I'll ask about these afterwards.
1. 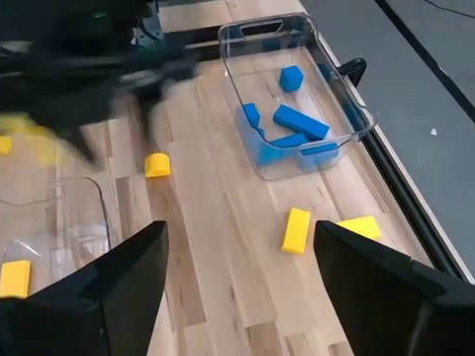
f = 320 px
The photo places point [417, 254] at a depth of 46 cm.
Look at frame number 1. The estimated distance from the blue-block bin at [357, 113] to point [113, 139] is 41 cm.
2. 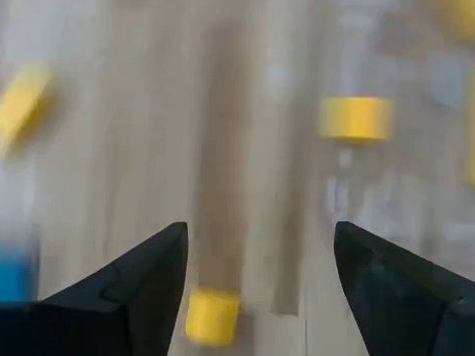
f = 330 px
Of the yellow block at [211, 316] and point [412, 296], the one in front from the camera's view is point [412, 296].
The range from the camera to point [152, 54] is 28 cm.
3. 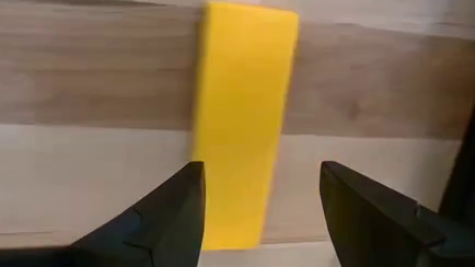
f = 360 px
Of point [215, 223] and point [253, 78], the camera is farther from point [215, 223].
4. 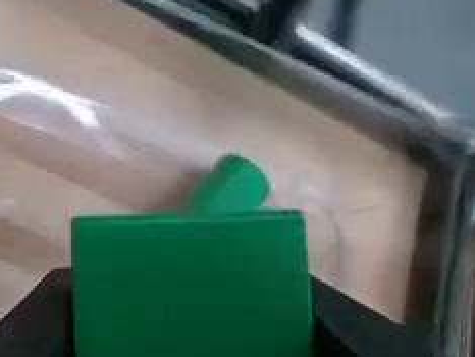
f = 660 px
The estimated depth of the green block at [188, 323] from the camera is 8 cm.
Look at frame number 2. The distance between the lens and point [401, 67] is 26 cm.
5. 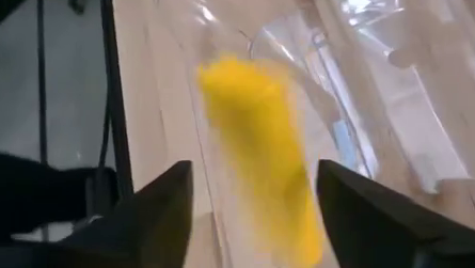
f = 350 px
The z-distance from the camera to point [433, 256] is 6 cm.
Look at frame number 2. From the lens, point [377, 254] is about 8 cm away.
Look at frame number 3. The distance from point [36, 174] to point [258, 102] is 8 cm.
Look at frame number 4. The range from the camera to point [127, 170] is 31 cm.
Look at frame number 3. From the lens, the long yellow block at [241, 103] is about 13 cm away.
